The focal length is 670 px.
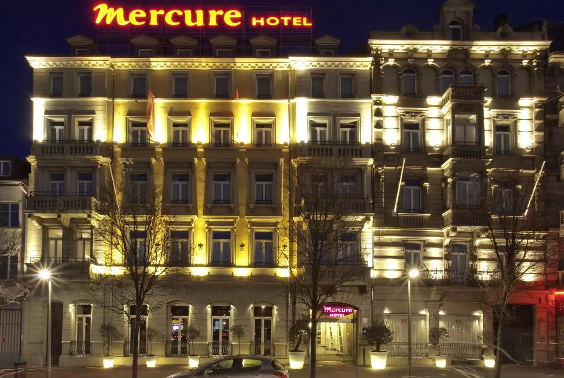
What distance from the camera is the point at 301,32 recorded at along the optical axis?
43582 mm

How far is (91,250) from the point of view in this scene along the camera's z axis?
38921 millimetres

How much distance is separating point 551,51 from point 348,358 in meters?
23.4

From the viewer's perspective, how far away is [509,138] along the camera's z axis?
41.9 m

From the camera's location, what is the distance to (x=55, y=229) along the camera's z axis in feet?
131

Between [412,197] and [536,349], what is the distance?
11.7 m

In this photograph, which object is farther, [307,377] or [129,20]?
[129,20]

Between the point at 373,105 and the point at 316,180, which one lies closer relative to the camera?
the point at 316,180

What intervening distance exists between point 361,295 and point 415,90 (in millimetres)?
13375

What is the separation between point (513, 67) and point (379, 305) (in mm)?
17256

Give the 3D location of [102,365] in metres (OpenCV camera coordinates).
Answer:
(-10.35, 10.22, 38.15)

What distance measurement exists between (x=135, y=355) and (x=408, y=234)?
18543 millimetres

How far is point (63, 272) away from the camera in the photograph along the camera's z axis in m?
37.9

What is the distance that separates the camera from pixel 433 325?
40243mm

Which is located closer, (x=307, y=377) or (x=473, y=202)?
(x=307, y=377)

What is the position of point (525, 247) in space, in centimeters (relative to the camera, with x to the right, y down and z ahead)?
(1182, 284, 3247)

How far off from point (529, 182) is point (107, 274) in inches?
1031

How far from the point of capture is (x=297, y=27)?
43.5 metres

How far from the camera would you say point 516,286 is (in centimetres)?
3929

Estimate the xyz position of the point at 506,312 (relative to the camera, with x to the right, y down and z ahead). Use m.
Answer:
(10.57, 5.81, 31.40)

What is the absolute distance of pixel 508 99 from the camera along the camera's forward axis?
1646 inches
